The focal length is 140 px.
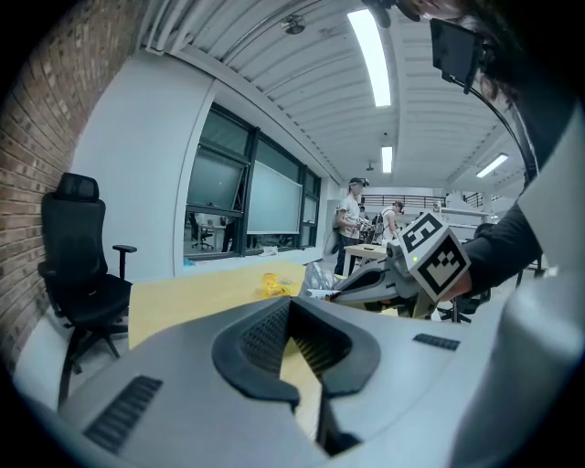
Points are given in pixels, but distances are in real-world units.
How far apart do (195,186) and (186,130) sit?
709 millimetres

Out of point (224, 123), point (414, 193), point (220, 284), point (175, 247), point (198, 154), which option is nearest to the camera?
point (220, 284)

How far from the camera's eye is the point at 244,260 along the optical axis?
203.4cm

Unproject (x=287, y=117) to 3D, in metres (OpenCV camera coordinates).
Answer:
(-0.061, -2.049, 2.084)

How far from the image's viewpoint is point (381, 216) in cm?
222.8

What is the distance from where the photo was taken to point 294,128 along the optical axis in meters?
2.305

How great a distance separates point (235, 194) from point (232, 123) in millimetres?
1176

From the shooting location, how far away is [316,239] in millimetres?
4229

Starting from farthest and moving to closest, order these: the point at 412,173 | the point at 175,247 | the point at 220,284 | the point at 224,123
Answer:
the point at 412,173
the point at 224,123
the point at 175,247
the point at 220,284

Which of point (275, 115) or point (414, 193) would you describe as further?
point (414, 193)

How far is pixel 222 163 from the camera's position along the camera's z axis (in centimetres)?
175.8

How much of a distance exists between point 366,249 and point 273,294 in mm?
1374

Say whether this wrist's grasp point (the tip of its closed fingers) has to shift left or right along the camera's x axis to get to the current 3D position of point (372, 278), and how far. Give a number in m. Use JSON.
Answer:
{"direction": "right", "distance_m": 0.128}

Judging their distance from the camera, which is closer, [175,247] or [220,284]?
[220,284]

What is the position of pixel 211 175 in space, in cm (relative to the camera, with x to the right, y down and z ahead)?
(-108.7, -76.7, 167.4)

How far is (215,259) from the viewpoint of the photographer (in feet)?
5.826

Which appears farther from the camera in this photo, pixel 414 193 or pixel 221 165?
pixel 414 193

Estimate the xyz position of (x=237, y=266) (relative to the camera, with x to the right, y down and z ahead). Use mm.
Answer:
(-726, 483, 1771)

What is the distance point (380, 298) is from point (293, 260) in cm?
274.1

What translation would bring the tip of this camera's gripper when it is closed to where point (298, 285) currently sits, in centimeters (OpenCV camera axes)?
(1.5, 11.4, 29.5)

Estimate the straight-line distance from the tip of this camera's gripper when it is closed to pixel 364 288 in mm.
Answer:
128

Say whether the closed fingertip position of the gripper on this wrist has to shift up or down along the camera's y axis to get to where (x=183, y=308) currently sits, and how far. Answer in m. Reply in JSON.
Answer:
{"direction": "down", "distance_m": 0.103}

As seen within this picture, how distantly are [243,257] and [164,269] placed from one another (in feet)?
3.827

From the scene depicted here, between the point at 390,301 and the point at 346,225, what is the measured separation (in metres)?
1.592

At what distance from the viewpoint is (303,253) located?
3237mm

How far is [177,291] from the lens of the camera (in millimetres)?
267

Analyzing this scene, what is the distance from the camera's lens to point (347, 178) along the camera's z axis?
4725 millimetres
